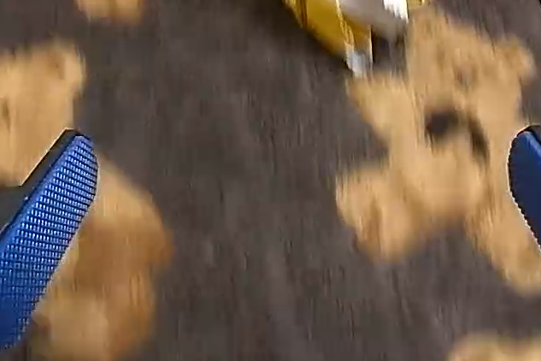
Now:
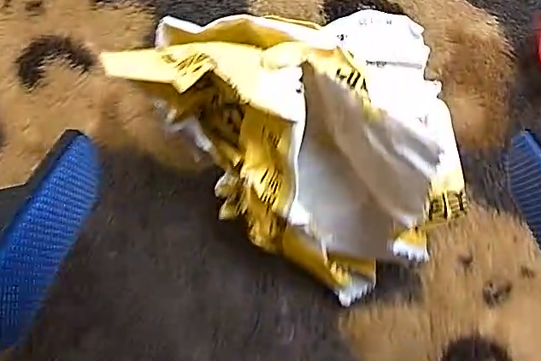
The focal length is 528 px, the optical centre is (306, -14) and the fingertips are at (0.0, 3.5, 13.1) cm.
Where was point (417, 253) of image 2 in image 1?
[401, 18]
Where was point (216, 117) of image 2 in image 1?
out of view
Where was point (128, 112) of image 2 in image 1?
out of view
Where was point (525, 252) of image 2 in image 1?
[485, 54]
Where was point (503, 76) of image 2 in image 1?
out of view
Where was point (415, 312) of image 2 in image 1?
[403, 84]
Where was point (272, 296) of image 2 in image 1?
[295, 62]
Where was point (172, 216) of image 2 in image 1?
[222, 10]
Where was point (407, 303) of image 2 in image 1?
[396, 76]
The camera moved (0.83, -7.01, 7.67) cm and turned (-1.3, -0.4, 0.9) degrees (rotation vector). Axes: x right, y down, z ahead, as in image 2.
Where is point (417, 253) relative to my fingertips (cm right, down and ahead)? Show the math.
Match in image 1: (401, 18)
Lens distortion: too large to triangulate
Depth ≈ 13.8 cm
Right of the camera ≈ 3.2 cm
Down from the camera ≈ 7.8 cm
From the fingertips = (right, down, depth) − fingertips = (3.2, 7.8, 13.8) − (0.0, 3.5, 13.1) = (3.2, 4.3, 0.7) cm
Would the fingertips close on that exact spot? no
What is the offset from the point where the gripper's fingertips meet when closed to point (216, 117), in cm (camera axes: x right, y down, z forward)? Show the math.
Match in image 1: out of view, so can't triangulate
Depth ≈ 14.6 cm
Right of the camera = (x − centre x) × depth ÷ focal length = (216 − 306) × 14.6 ÷ 528 = -2.5 cm
Down from the camera = (y − centre y) × depth ÷ focal length = (117 − (-14)) × 14.6 ÷ 528 = 3.6 cm
From the fingertips = (right, down, depth) − fingertips = (-2.5, 3.6, 14.6) − (0.0, 3.5, 13.1) = (-2.5, 0.1, 1.5) cm
Would the fingertips close on that exact spot? maybe
